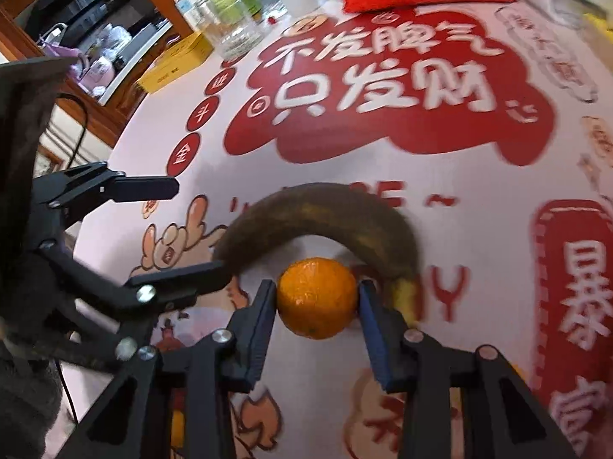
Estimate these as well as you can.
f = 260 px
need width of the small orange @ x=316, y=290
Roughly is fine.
roughly 4 centimeters
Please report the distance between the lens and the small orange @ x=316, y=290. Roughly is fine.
roughly 10 centimeters
